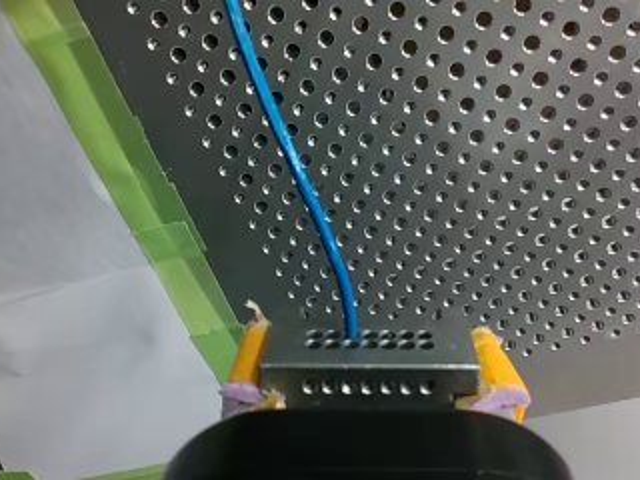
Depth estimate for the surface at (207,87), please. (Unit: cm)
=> ~35 centimeters
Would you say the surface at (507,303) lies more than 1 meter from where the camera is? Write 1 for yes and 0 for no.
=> 0
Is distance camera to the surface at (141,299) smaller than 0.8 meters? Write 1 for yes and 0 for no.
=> 1
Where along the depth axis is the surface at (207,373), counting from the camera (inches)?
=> ~19 inches
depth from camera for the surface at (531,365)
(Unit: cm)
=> ~43 centimeters
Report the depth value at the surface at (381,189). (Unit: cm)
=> ~37 centimeters
